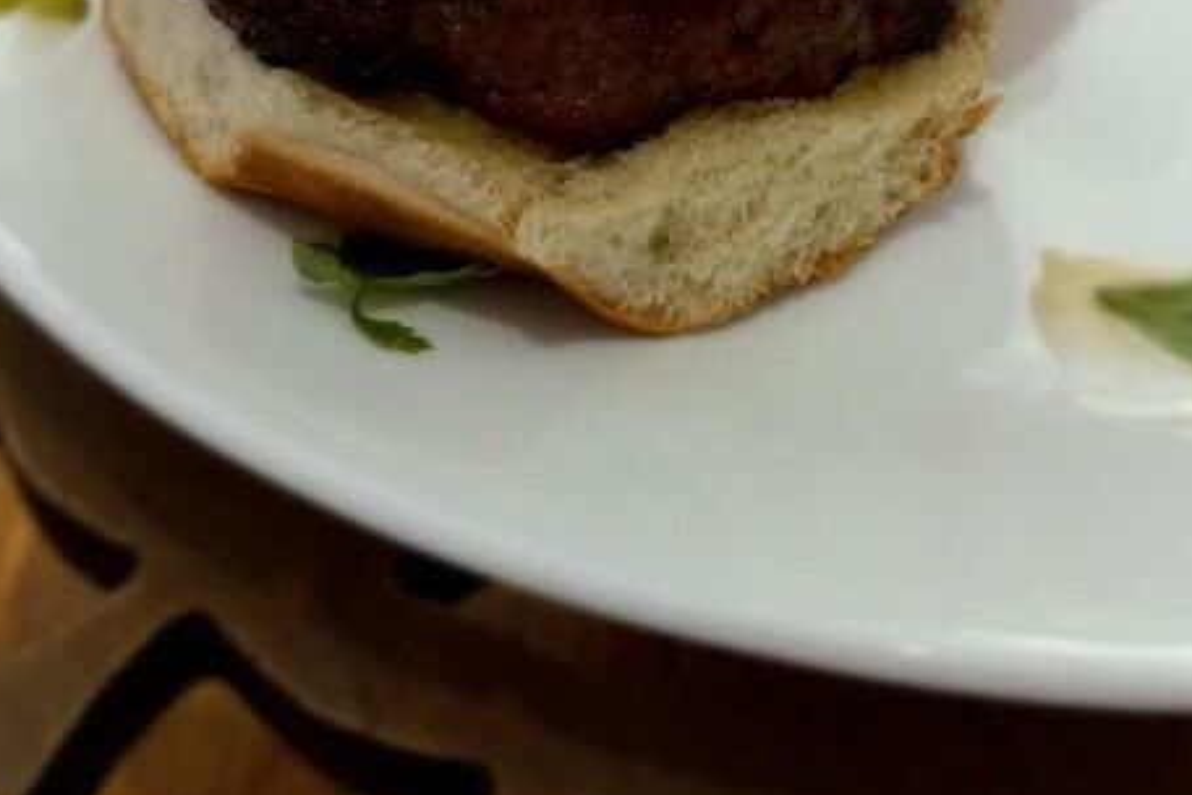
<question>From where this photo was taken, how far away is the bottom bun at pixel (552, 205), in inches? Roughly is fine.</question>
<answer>roughly 11 in</answer>
